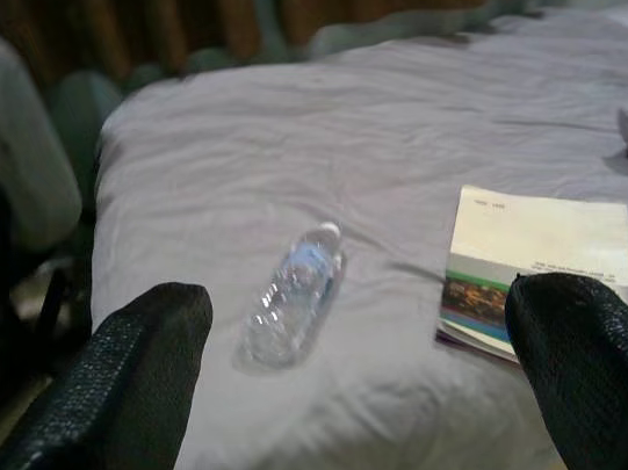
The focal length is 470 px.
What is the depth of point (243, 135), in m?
0.880
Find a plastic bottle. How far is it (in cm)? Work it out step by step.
Location: (289, 296)
Opposite edges: (270, 283), (328, 310)
Apparent size = sqrt((328 - 270)^2 + (310 - 283)^2) = 64 px
Real size: about 6.9 cm
Depth = focal length * real size / apparent size = 470 * 6.9 / 64 = 50.7 cm
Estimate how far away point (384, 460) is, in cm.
42.1
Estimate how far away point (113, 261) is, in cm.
62.7
